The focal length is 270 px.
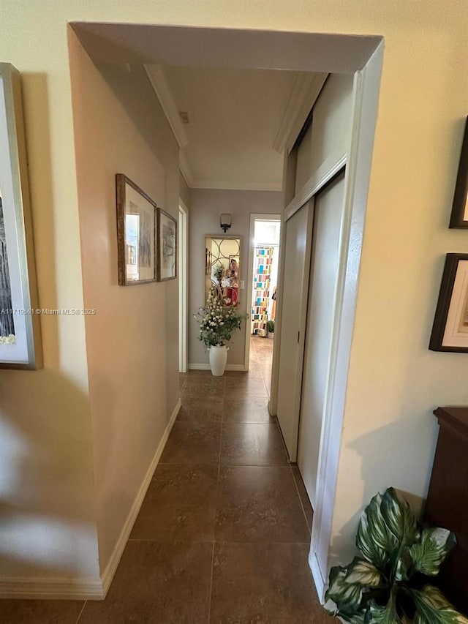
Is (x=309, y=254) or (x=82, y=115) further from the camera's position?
(x=309, y=254)

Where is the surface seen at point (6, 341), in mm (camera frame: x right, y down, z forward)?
(-823, 106, 981)

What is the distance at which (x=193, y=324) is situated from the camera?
12.6 feet

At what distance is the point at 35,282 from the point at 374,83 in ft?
4.34

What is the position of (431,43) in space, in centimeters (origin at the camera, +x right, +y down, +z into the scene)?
(61, -83, 84)

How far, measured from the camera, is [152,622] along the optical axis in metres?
1.11

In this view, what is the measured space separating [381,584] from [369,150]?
4.80 feet

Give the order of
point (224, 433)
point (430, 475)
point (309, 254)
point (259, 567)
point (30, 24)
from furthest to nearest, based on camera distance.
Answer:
point (224, 433)
point (309, 254)
point (259, 567)
point (430, 475)
point (30, 24)

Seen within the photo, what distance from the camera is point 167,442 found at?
2.25 meters

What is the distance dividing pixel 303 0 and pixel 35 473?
1906 mm

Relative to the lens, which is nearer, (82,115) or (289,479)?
(82,115)

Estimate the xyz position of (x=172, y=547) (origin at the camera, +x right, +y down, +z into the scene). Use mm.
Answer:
(-320, 1219, 1407)

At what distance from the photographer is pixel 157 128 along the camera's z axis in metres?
1.79

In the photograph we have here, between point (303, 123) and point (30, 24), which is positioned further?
point (303, 123)

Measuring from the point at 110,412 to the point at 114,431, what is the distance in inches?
4.5

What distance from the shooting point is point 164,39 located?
0.87 metres

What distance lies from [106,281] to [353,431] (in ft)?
3.81

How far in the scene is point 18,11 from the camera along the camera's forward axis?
33.1 inches

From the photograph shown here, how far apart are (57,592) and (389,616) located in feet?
4.33

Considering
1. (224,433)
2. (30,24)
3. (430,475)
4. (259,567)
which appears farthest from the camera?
(224,433)

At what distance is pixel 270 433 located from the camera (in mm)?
2424

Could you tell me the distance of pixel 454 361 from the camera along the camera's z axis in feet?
3.29

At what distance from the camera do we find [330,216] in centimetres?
145
